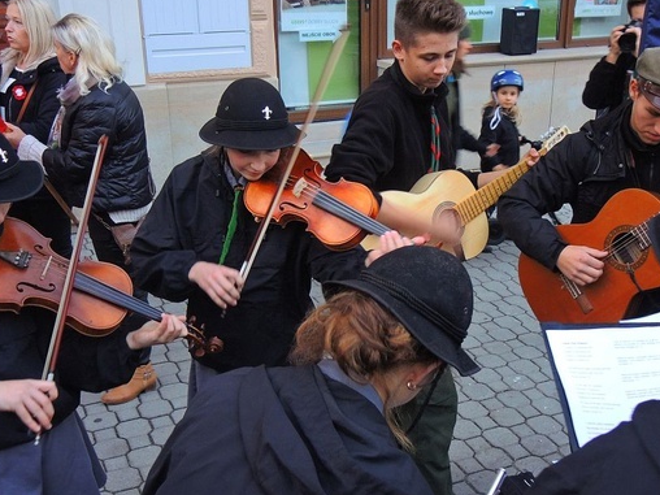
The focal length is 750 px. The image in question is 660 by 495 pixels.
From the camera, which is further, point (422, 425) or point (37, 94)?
point (37, 94)

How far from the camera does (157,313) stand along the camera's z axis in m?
2.37

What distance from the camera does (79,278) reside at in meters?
2.20

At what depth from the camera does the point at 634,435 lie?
3.71 ft

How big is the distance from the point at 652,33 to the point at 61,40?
121 inches

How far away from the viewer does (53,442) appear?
2233 mm

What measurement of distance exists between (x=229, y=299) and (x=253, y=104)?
2.02ft

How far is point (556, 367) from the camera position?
5.88 feet

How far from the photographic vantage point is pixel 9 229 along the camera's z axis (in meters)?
2.13

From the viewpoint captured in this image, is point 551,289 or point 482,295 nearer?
point 551,289

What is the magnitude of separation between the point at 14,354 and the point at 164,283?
21.2 inches

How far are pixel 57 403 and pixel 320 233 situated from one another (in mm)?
942

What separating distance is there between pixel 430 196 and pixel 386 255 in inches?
71.4

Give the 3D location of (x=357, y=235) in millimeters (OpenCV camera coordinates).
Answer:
(94, -39, 2522)

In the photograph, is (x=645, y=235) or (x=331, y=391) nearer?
(x=331, y=391)

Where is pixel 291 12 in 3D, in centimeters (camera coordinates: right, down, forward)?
(-35, -218, 704)

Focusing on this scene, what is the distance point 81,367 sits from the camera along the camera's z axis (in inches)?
88.9

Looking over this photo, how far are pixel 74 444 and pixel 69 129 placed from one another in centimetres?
213

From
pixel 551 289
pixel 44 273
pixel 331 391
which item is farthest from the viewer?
pixel 551 289

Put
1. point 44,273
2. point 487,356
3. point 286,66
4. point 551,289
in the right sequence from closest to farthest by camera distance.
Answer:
point 44,273, point 551,289, point 487,356, point 286,66

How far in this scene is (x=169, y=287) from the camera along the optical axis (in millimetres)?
2486

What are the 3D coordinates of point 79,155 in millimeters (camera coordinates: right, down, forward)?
(-1269, -469, 3899)

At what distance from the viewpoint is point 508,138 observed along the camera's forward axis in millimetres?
5662
